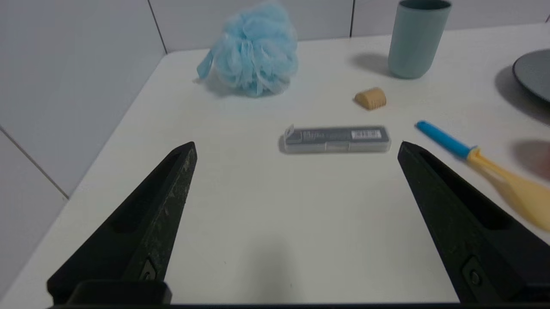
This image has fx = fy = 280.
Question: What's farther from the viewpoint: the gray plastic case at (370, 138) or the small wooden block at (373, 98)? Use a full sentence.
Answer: From the camera's viewpoint, the farther of the gray plastic case at (370, 138) and the small wooden block at (373, 98) is the small wooden block.

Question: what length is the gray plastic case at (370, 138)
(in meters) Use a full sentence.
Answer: The estimated length of the gray plastic case at (370, 138) is 0.123 metres.

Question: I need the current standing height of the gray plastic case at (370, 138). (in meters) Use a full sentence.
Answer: In this pose, the height of the gray plastic case at (370, 138) is 0.017 metres.

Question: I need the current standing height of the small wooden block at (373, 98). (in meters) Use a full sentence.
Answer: In this pose, the height of the small wooden block at (373, 98) is 0.018 metres.

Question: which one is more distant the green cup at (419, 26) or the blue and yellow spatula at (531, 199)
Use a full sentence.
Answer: Comparing the green cup at (419, 26) with the blue and yellow spatula at (531, 199), the object at greater depth is the green cup.

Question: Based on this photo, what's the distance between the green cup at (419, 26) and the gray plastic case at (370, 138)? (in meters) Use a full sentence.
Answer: The segment joining the green cup at (419, 26) and the gray plastic case at (370, 138) has a length of 0.190 metres.

